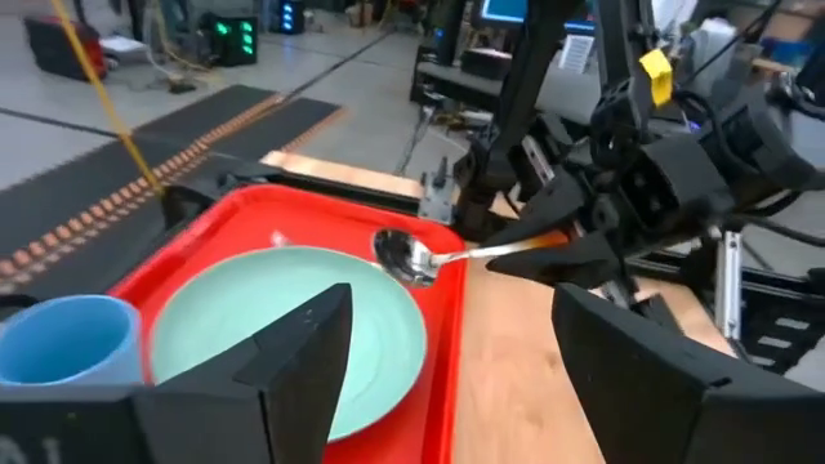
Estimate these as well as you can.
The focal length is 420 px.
### Horizontally in the image, which side of the teal plate at column 259, row 284 is the gripper on?
Right.

### Getting the blue cup at column 70, row 340 to the teal plate at column 259, row 284 means moving it which way on screen, right or left?
Right.

### Thinking about the blue cup at column 70, row 340, would the teal plate at column 259, row 284 need to go farther away from the camera or closer to the camera to end up in the same spot?
Closer.

